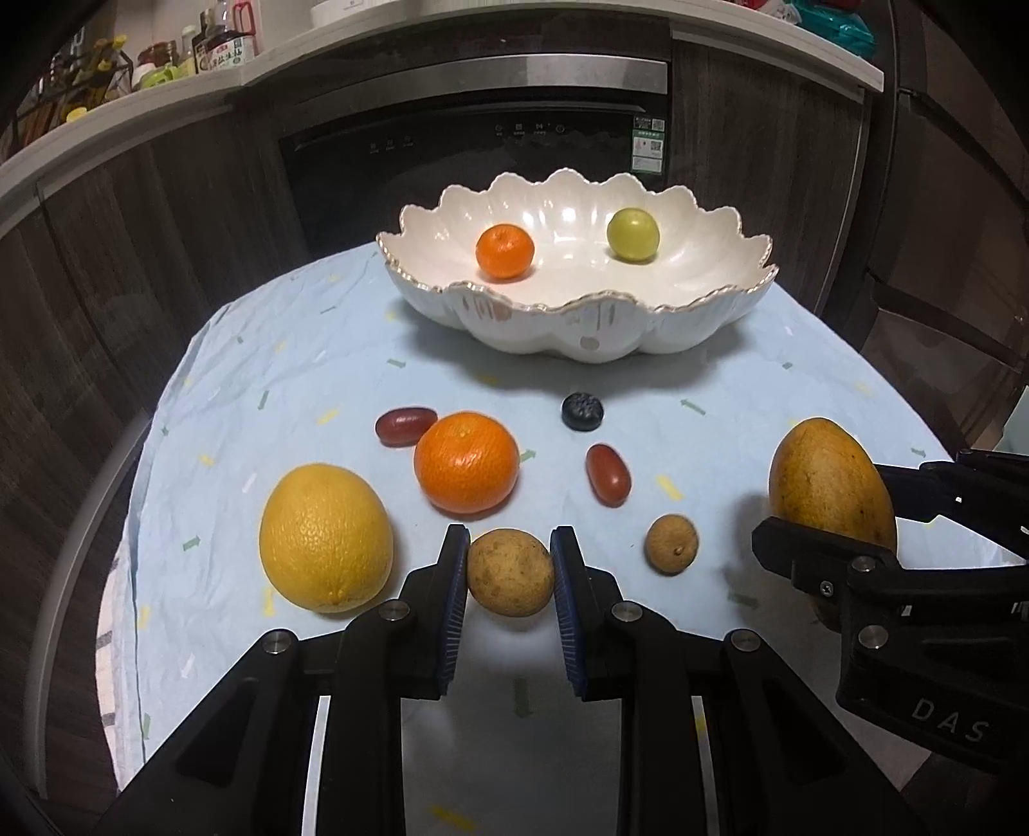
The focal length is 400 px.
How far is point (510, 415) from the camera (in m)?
0.212
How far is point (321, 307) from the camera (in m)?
0.313
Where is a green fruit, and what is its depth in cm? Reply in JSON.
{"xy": [634, 236], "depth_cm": 29.0}
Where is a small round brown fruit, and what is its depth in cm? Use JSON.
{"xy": [673, 541], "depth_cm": 13.7}
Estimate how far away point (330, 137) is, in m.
0.426
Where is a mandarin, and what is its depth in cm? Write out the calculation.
Location: (466, 456)
Edges: (420, 486), (514, 439)
Apparent span = √((514 − 420)² + (486 − 439)²) = 105 px
Real span ≈ 4.4 cm
Depth = focal length × real span / apparent span = 400 × 4.4 / 105 = 16.8 cm
